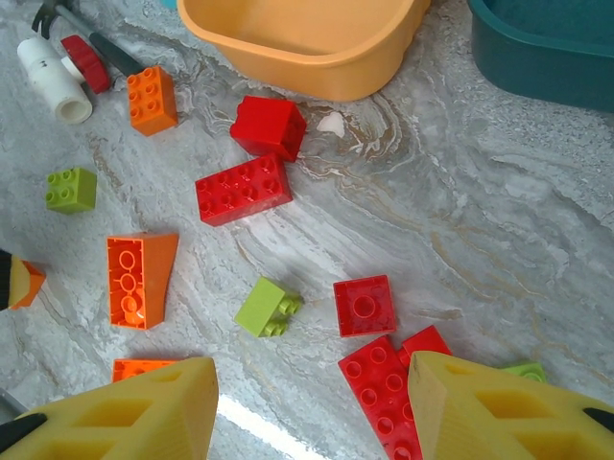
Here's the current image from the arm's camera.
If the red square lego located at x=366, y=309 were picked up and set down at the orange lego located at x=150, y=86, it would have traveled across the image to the left.
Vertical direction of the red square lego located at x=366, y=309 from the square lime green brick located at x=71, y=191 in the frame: down
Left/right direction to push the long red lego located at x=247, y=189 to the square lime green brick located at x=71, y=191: left.
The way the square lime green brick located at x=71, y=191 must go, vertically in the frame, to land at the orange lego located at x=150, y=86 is up.
